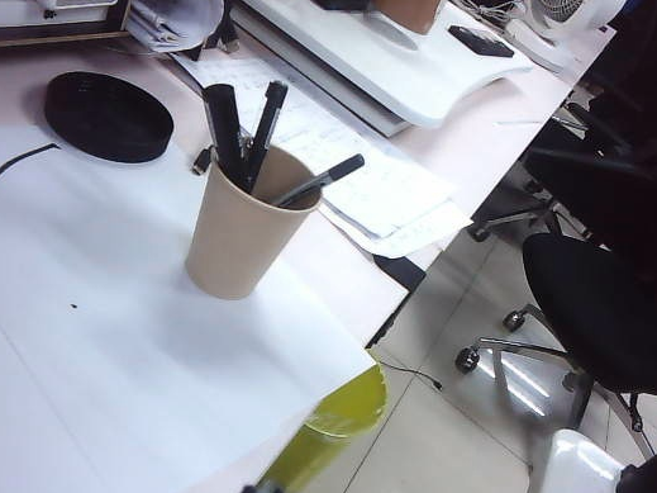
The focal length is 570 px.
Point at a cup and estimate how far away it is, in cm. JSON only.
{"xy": [243, 232], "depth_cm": 35.2}
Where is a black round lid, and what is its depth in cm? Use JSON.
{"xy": [103, 114], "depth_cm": 48.0}
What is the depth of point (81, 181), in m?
0.42
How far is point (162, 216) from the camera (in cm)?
43.1
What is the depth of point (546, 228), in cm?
250.8
